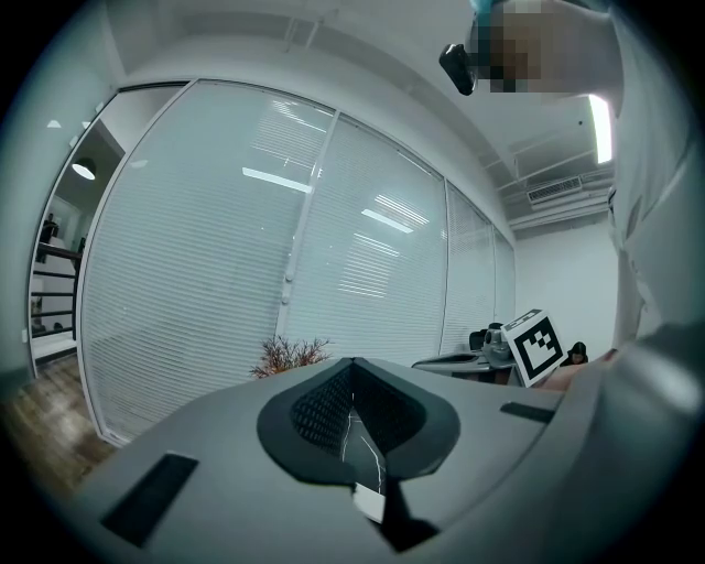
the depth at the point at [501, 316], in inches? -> roughly 65.7 inches
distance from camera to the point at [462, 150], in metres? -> roughly 1.607 metres
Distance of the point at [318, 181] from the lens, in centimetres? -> roughly 78.6 centimetres
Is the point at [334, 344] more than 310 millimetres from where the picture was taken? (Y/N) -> Y
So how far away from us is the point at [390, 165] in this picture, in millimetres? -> roughly 1014 millimetres
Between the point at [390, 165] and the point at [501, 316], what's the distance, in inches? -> roughly 85.4 inches
